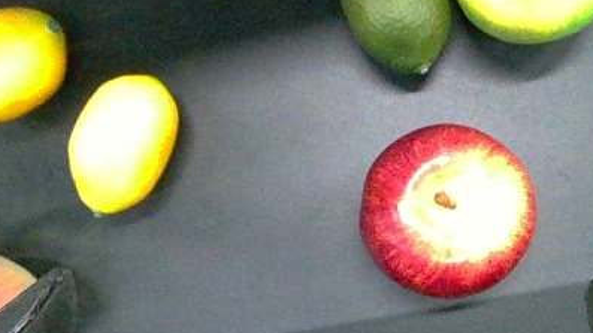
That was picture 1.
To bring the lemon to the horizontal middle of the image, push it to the right.
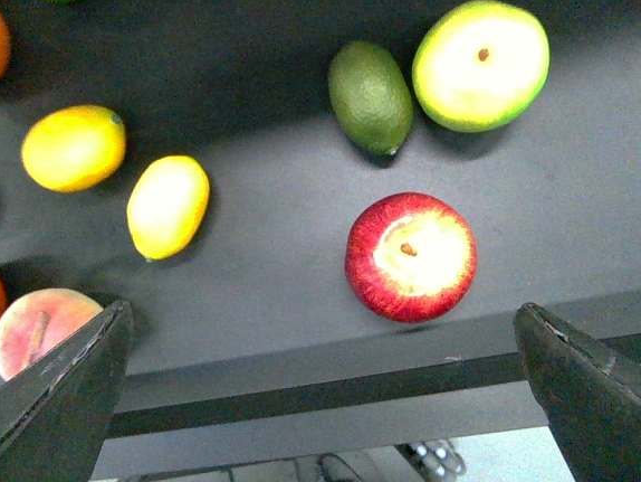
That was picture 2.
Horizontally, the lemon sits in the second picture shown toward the left.
